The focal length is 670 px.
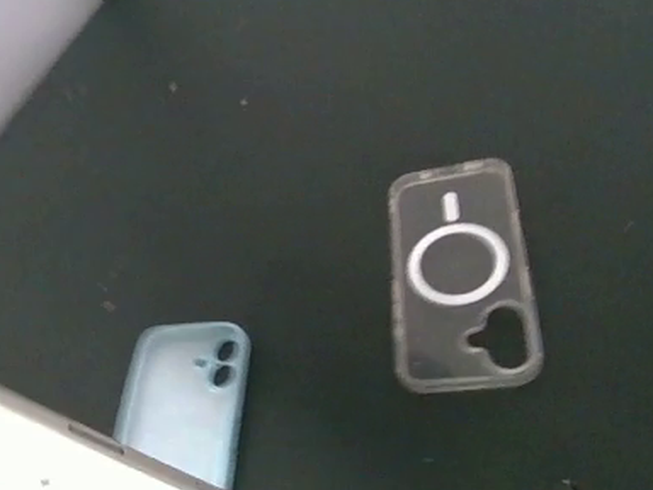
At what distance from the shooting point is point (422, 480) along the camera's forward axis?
34.6 cm

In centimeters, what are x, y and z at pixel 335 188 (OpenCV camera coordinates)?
(0.5, -4.0, 47.9)

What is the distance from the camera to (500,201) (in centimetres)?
42.9

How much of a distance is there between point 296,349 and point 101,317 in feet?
0.520

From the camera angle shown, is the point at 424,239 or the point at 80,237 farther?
the point at 80,237

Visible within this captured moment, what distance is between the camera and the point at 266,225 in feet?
1.565

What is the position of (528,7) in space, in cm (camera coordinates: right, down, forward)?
(14.8, -17.6, 53.0)

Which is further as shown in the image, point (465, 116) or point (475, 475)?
point (465, 116)

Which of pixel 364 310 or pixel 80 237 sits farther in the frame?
pixel 80 237

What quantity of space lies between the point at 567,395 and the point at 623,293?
67mm

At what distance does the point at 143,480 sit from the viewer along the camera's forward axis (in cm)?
17.4

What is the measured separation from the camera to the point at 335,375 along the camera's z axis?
15.51 inches

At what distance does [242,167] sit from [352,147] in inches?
3.44

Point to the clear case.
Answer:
(468, 276)

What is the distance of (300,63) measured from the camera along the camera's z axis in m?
0.571

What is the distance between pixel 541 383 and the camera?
35.9 centimetres

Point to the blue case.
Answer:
[186, 402]

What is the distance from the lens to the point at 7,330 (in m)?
0.490

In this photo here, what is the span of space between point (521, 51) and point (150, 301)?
12.63 inches
